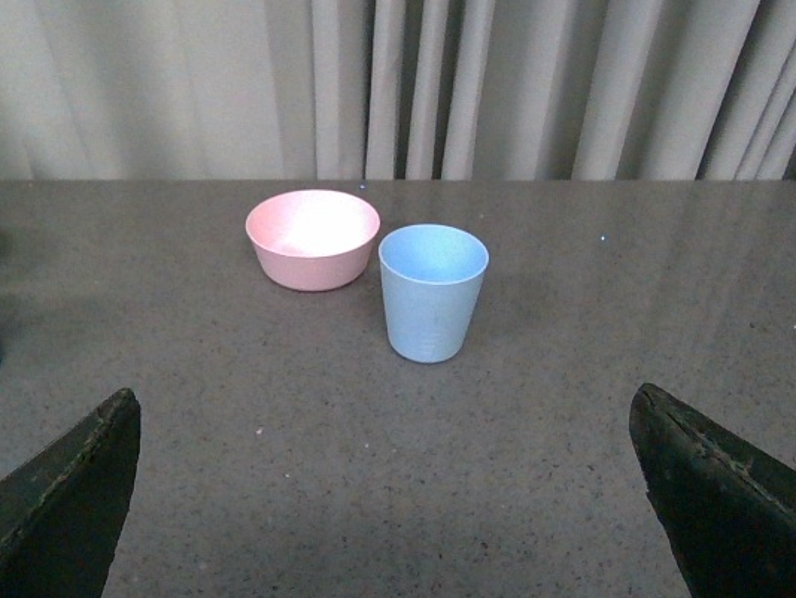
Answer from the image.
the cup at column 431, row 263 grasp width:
2.5 inches
